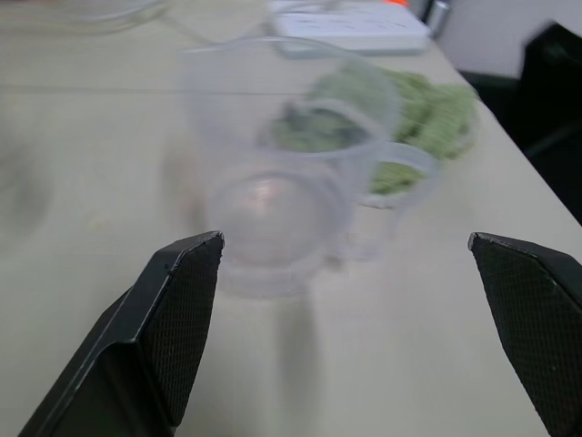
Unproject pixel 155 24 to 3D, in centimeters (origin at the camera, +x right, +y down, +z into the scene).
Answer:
(-14.5, -21.4, 39.7)

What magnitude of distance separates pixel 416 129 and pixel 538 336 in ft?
0.687

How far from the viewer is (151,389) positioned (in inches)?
2.38

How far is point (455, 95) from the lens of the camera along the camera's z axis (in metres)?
0.277

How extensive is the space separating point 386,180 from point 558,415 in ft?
0.628

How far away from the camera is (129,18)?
39.6 cm

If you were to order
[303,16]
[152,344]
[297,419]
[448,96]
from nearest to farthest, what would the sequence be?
1. [152,344]
2. [297,419]
3. [448,96]
4. [303,16]

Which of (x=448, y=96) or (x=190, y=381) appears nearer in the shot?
(x=190, y=381)

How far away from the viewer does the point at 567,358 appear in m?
0.064

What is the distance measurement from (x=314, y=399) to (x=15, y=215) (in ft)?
0.642

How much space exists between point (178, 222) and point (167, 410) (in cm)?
16.7

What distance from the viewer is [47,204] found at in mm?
217

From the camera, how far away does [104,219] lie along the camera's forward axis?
21.5 cm

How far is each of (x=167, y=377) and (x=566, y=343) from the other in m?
0.071

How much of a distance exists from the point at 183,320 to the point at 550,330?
0.070 m

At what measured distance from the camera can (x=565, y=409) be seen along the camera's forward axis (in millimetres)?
64

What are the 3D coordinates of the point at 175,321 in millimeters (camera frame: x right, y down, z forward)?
(-21, 20, 68)

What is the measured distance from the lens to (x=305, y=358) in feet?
0.579

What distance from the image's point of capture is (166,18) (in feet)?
1.342

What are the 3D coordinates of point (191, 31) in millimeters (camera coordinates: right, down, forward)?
(-105, -205, 396)

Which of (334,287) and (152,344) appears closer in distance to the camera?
(152,344)

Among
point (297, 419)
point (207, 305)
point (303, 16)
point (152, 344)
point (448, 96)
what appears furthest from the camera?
point (303, 16)

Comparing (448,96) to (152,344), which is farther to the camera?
(448,96)
